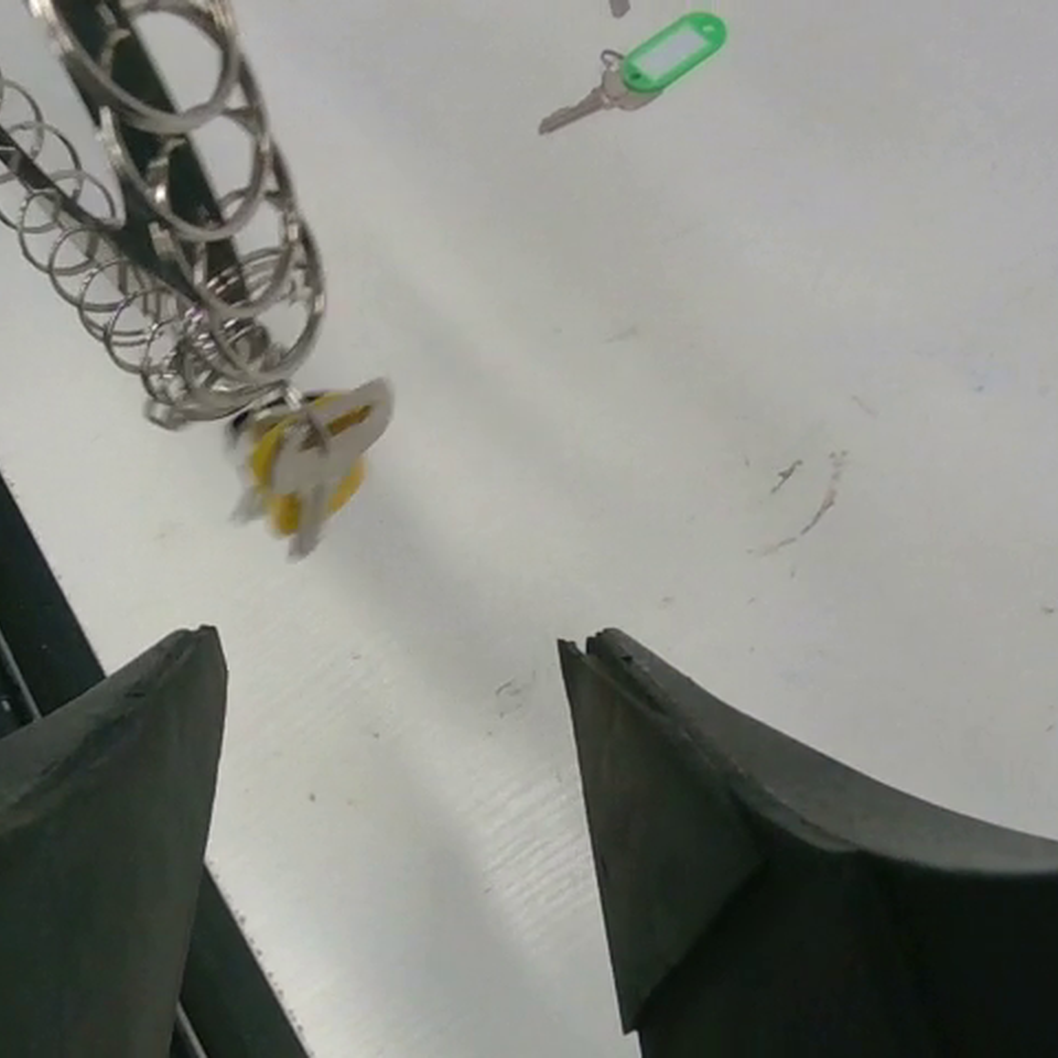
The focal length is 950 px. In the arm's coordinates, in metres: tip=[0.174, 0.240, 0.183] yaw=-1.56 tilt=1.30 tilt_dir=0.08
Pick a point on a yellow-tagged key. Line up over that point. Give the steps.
Yellow-tagged key: at (353, 419)
Spot straight below the gripper: (525, 797)
Gap right in the picture ≈ -0.055 m
Gap up in the picture ≈ 0.137 m
Picture right, in the arm's axes = (cos(yaw), sin(yaw)) = (cos(-1.56), sin(-1.56)) = (0.011, -1.000)
Picture up, in the arm's axes = (-sin(yaw), cos(yaw)) = (1.000, 0.011)
Move = gap right * picture right + gap up * picture up = -0.055 * (0.011, -1.000) + 0.137 * (1.000, 0.011) = (0.136, 0.057) m
New position = tip + move = (0.174, 0.240) + (0.136, 0.057) = (0.310, 0.297) m
Distance to move = sqrt(0.136^2 + 0.057^2) = 0.147 m
Lined up before moving (within 0.02 m)? 0.147 >= 0.02, so no
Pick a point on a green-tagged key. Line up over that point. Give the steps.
Green-tagged key: at (673, 54)
Spot straight below the gripper: (525, 797)
Gap right in the picture ≈ 0.079 m
Gap up in the picture ≈ 0.296 m
Picture right, in the arm's axes = (cos(yaw), sin(yaw)) = (cos(-1.56), sin(-1.56)) = (0.011, -1.000)
Picture up, in the arm's axes = (-sin(yaw), cos(yaw)) = (1.000, 0.011)
Move = gap right * picture right + gap up * picture up = 0.079 * (0.011, -1.000) + 0.296 * (1.000, 0.011) = (0.297, -0.076) m
New position = tip + move = (0.174, 0.240) + (0.297, -0.076) = (0.471, 0.164) m
Distance to move = sqrt(0.297^2 + (-0.076)^2) = 0.307 m
Lined up before moving (within 0.02 m)? 0.307 >= 0.02, so no
